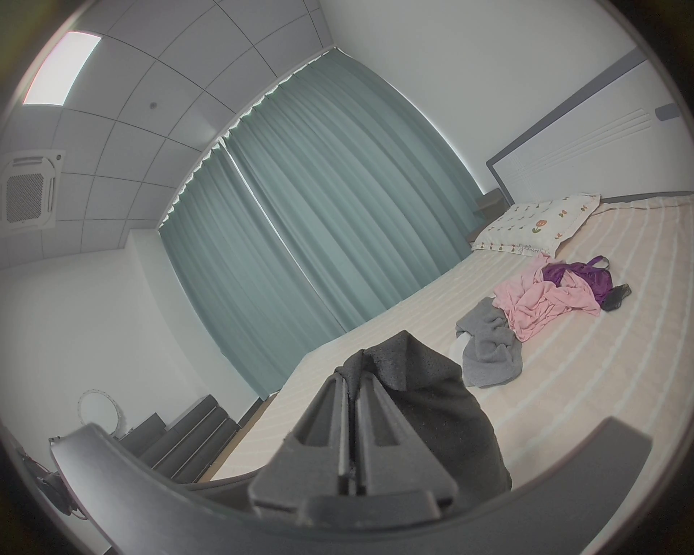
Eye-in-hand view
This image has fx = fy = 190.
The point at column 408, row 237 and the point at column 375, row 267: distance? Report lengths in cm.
36.5 cm

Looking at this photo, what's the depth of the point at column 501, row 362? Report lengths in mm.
309 mm

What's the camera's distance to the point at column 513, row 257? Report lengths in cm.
67.3 cm

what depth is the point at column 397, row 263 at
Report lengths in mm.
1502 mm

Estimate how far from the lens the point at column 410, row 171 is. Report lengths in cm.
137.1 cm

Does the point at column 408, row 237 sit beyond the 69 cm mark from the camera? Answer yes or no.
yes

